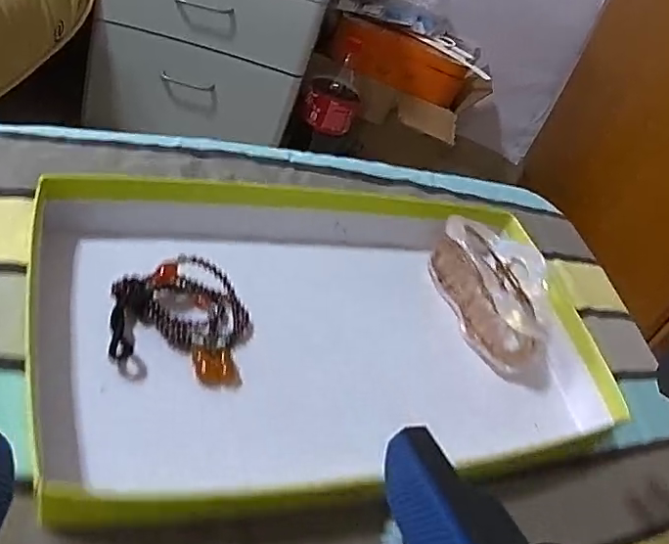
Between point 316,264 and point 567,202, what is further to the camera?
point 567,202

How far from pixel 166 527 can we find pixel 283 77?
3.008ft

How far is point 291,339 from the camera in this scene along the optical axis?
27.4 cm

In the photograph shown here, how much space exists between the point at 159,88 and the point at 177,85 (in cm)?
3.5

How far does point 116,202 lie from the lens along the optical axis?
26.6cm

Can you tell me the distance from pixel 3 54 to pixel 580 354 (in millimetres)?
809

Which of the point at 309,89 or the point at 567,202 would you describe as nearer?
the point at 309,89

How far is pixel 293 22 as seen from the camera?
935mm

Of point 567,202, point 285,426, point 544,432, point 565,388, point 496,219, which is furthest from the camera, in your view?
point 567,202

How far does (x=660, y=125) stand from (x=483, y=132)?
2.130ft

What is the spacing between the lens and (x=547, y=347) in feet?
1.118

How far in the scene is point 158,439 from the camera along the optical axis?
0.698 feet

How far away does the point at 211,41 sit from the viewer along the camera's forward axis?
962 mm

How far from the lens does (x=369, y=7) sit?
4.068ft

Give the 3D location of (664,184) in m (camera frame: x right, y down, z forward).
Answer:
(0.551, -0.139, 0.876)

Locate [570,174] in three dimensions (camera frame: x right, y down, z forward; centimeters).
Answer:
(52.8, -20.8, 124.5)

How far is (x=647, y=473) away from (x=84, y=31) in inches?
41.75

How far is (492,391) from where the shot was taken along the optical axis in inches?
11.91

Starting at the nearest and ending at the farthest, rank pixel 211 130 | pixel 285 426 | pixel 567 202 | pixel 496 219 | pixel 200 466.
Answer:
pixel 200 466
pixel 285 426
pixel 496 219
pixel 211 130
pixel 567 202

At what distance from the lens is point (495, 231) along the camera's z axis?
37.5cm

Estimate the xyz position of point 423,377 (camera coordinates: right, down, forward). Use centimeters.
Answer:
(4.4, 5.1, 29.0)

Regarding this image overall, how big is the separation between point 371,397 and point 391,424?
0.050 feet

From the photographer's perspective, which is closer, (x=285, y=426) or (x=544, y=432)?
(x=285, y=426)
